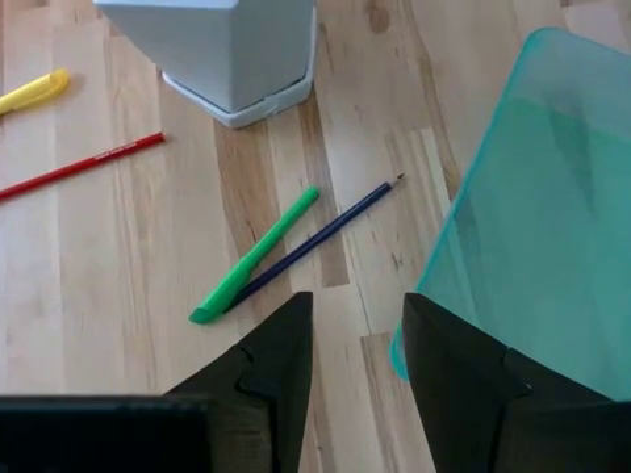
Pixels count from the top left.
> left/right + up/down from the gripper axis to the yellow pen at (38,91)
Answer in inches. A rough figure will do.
left by 10 inches and up by 2 inches
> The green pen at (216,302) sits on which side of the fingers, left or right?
left
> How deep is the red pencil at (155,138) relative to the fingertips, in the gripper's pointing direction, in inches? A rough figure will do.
10 inches
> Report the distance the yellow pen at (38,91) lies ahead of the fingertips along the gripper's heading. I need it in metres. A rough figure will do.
0.28 metres
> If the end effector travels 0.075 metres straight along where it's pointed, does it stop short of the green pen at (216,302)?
yes
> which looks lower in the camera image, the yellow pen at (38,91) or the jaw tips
the jaw tips
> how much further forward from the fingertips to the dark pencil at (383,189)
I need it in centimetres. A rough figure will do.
23 centimetres
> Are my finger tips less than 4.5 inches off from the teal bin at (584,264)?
no
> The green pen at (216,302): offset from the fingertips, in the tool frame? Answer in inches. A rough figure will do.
left by 4 inches, down by 4 inches and forward by 7 inches
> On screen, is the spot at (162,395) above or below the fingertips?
below
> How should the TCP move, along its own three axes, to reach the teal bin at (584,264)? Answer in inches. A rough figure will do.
right by 7 inches, down by 3 inches and forward by 8 inches
